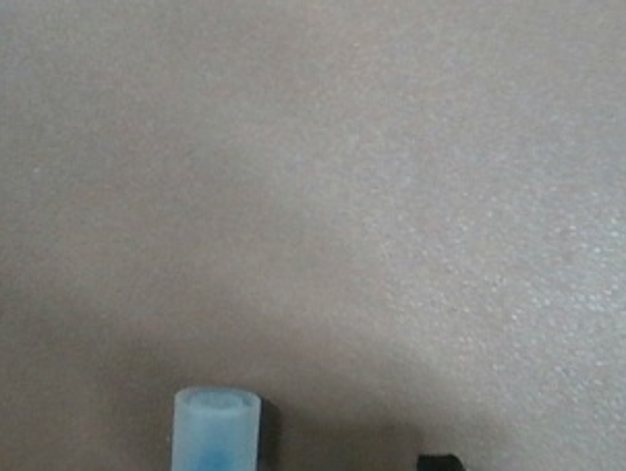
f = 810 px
**Question:** How far away does the spot at <88, 148> sit from the point where this was shot? Reply in plain English.
**Answer:** The depth is 14.2 centimeters.

**Question:** The spot at <554, 276> from the spot at <409, 113>, distance? Reply in plain English.
**Answer:** Estimated: 4.0 centimeters.

**Question:** Estimate the distance that separates the spot at <88, 148> and the spot at <521, 15>. Reply in plain English.
**Answer:** I get 8.1 centimeters.

**Question:** The spot at <280, 291> is how far from the camera? Reply in plain English.
**Answer:** Looks like 14.7 centimeters.

**Question:** Determine the distance from the spot at <432, 88> to the spot at <606, 353>. Reply in plain English.
**Answer:** About 5.8 centimeters apart.

